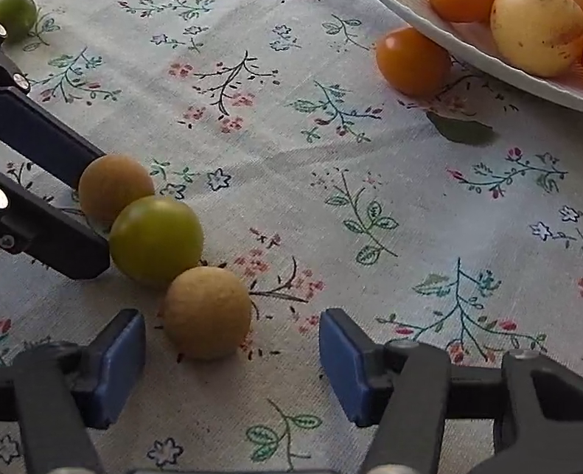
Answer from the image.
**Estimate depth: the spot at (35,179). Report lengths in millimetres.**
I'd estimate 197 mm.

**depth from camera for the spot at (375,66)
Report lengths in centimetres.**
That's 26.1 cm.

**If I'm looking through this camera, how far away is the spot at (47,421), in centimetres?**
I'd say 6.6 cm.

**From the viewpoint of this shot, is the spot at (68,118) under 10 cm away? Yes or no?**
No.

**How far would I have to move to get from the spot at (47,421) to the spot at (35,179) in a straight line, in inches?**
It comes to 6.1 in.

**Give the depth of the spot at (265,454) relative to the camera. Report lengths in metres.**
It's 0.145 m away.

